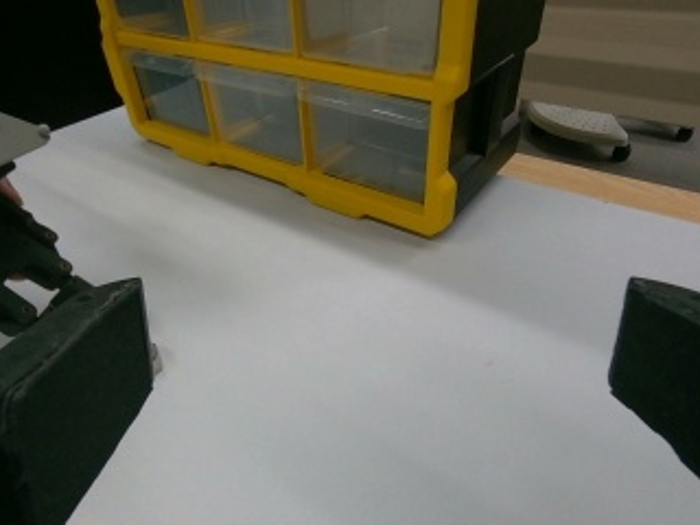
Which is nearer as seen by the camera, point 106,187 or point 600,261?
point 600,261

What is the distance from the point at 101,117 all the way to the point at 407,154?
18.42 inches

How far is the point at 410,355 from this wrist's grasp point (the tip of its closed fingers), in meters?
0.177

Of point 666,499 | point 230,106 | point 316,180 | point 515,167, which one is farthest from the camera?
point 515,167

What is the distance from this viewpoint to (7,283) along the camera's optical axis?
343mm

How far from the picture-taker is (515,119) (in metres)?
0.413

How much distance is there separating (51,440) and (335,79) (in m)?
0.321

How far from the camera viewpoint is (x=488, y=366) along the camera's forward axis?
273 millimetres

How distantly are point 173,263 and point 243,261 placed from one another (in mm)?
53

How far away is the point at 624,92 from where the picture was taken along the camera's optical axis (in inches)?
45.54

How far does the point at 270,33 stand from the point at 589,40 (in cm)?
105.5

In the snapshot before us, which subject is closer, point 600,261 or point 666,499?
point 666,499

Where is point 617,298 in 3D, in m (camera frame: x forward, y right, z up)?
(0.313, 0.174, -0.023)

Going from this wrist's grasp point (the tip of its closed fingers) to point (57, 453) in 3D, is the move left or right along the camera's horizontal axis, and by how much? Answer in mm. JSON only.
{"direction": "left", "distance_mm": 46}

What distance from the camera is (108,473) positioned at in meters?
0.225

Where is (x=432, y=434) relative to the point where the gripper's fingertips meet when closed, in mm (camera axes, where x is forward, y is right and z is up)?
(127, 36, -80)

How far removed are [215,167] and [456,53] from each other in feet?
0.932

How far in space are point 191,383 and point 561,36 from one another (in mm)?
1246

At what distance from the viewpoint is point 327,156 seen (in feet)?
1.307

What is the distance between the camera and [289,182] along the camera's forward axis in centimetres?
42.3

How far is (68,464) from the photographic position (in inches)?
2.65

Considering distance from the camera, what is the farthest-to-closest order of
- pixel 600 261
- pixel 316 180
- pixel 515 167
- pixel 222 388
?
pixel 515 167 > pixel 316 180 > pixel 600 261 > pixel 222 388

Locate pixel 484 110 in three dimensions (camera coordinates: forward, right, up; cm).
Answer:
(35.7, 10.0, 11.4)

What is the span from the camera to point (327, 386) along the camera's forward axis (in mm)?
264

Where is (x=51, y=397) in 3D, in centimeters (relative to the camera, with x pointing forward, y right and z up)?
(6.3, -4.1, -1.8)

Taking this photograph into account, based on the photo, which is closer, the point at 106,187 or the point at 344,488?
the point at 344,488

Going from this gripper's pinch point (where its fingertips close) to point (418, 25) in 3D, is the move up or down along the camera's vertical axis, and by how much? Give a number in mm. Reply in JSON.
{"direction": "up", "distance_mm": 152}
